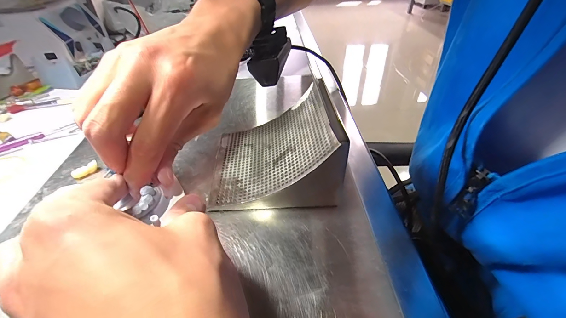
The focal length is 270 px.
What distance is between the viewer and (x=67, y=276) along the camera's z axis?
3.67 inches

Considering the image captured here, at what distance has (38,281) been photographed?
3.76 inches

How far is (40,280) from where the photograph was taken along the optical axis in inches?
3.76

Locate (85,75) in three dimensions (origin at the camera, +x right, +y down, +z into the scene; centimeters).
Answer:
(-28.4, -12.0, 39.1)

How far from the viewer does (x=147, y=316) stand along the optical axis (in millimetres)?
88

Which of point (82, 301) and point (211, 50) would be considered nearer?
point (82, 301)

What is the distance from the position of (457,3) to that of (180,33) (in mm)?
242

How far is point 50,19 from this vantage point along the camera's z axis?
431 millimetres

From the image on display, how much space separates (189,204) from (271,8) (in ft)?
0.636

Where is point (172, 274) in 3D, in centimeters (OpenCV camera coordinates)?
(-4.0, 4.2, 10.0)

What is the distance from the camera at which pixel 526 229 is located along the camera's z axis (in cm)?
16.3

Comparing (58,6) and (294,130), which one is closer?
(294,130)

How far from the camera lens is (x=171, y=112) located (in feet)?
0.548

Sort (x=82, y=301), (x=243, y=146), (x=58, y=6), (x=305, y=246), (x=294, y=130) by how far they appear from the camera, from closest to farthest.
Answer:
(x=82, y=301)
(x=305, y=246)
(x=294, y=130)
(x=243, y=146)
(x=58, y=6)

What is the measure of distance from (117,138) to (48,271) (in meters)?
0.080

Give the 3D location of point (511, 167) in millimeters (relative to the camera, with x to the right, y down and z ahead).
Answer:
(161, 6, 191)

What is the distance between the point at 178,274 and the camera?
0.100 metres

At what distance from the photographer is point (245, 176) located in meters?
0.218

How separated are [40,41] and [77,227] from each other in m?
0.489

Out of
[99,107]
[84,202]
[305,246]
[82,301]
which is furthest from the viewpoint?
[305,246]

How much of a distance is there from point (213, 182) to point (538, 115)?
22.9 centimetres

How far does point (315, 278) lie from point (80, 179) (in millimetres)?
216
